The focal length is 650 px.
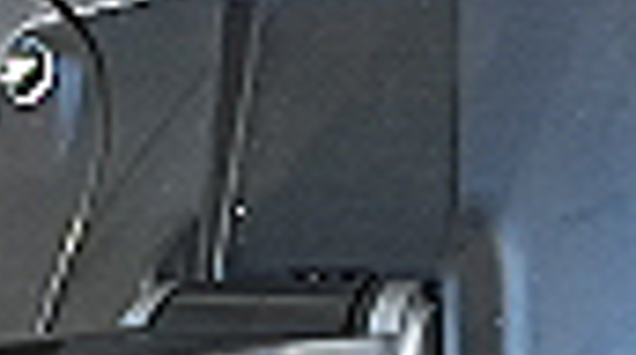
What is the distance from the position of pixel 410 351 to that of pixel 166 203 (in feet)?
0.794

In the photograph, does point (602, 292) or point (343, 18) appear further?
point (343, 18)

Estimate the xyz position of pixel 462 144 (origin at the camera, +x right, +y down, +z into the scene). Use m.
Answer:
(0.094, -0.021, 0.416)

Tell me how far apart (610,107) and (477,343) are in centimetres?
16.5

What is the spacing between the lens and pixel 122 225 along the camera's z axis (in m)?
0.510

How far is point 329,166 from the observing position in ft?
1.586

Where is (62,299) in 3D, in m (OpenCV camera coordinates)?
(-0.195, 0.095, 0.515)

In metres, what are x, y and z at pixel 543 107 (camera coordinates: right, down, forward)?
(0.142, -0.044, 0.400)

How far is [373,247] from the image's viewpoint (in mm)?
445

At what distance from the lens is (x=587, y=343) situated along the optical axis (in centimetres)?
34.8

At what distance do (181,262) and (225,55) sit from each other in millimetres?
165

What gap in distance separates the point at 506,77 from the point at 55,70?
0.372m

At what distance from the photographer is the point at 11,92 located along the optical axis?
58.5cm

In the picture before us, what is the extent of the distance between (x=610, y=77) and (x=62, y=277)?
422 mm

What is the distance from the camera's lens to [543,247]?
374 mm

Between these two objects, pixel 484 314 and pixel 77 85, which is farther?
pixel 77 85

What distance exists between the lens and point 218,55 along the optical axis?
0.520 m

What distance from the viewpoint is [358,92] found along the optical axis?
49.7 cm

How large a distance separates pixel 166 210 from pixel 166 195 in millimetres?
12

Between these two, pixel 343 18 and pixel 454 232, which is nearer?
pixel 454 232

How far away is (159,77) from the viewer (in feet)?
1.758
